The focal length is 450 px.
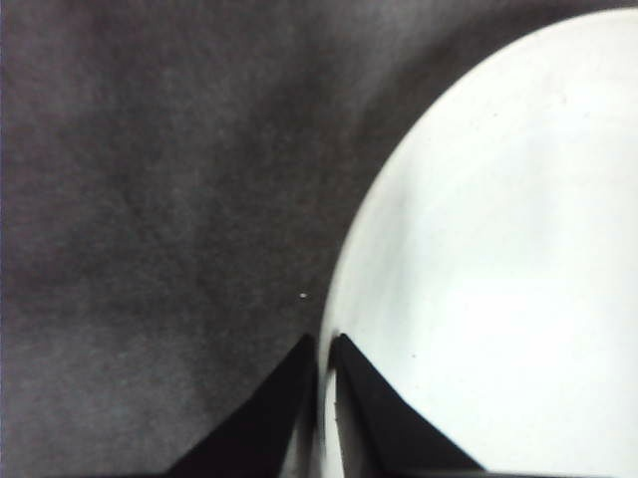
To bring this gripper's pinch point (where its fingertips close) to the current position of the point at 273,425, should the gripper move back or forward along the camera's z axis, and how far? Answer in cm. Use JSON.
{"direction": "back", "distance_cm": 4.4}

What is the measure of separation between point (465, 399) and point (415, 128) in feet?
0.284

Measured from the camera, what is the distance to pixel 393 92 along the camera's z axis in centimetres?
14.0

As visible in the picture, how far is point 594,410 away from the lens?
0.155m

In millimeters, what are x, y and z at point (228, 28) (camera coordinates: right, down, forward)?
(-28, -61, 130)

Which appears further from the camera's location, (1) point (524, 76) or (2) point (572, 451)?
(2) point (572, 451)

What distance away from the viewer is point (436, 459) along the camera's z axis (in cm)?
6.9

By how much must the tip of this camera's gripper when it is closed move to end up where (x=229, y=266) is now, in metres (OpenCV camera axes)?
(-0.030, -0.022, 0.014)

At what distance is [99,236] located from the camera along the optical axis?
0.130 metres

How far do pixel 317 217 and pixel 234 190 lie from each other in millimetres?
26

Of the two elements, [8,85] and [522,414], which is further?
[522,414]

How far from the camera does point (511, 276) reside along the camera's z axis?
0.478 ft

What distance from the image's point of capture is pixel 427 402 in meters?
0.141

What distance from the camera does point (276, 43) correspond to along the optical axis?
0.133 m

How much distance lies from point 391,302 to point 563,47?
0.085 m

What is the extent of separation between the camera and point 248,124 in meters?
0.134

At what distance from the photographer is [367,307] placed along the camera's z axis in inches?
5.10

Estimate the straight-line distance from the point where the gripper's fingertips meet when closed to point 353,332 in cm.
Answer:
0.8

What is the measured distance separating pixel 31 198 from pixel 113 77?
0.133 feet

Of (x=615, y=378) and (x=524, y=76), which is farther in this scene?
(x=615, y=378)

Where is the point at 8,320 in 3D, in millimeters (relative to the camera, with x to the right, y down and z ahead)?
(-90, 23, 128)

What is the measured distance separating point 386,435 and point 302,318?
2.73 inches

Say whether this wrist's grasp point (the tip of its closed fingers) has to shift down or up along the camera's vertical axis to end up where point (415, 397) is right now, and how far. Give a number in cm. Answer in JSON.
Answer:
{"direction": "down", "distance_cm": 1.9}

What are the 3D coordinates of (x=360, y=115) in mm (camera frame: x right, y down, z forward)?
(10, -38, 139)

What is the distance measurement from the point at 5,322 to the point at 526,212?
158 mm
